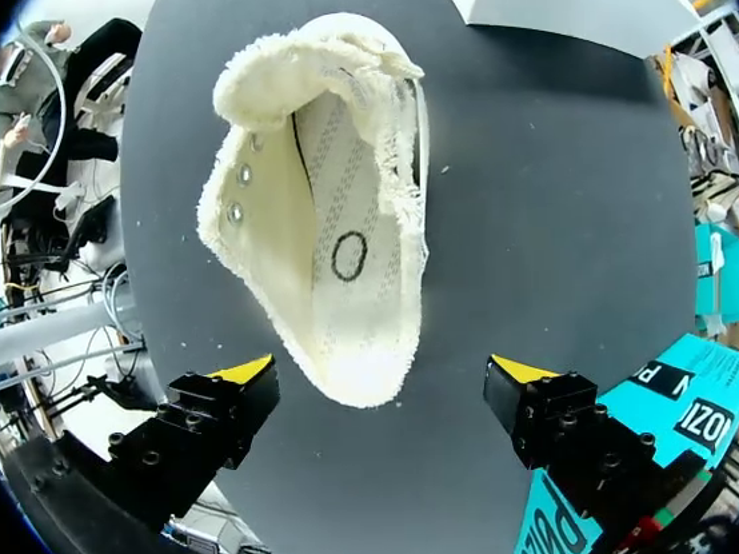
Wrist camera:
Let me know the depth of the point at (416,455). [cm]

21.4

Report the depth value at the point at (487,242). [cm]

19.0

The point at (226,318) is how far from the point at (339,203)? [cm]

12.9

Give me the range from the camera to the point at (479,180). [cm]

18.4

